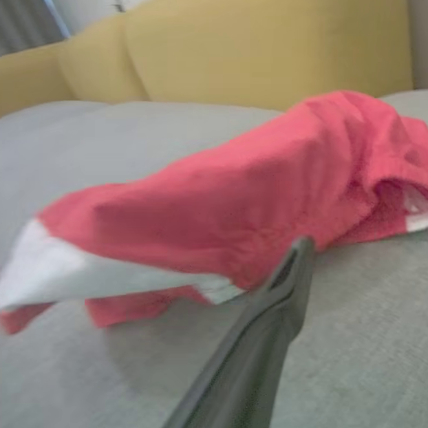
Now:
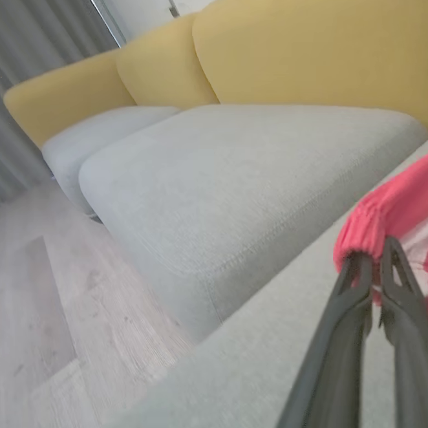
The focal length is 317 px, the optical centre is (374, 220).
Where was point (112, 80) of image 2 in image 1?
[52, 73]
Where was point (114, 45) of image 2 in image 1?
[64, 38]
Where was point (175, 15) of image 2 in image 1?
[120, 11]
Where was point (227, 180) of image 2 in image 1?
[92, 168]
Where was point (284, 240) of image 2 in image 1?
hidden
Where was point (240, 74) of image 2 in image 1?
[165, 71]
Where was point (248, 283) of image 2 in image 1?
hidden
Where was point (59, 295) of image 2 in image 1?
out of view
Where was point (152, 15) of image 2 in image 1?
[100, 11]
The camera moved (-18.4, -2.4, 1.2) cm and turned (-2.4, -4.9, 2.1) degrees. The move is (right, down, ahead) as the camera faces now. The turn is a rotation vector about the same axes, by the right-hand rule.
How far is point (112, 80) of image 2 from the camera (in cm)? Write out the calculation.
Same point in image 1: (52, 73)
Lens distortion: too large to triangulate
Estimated depth ~ 195.4 cm
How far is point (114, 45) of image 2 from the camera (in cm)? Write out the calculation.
Same point in image 1: (64, 38)
Lens distortion: too large to triangulate
Estimated depth ~ 257.3 cm
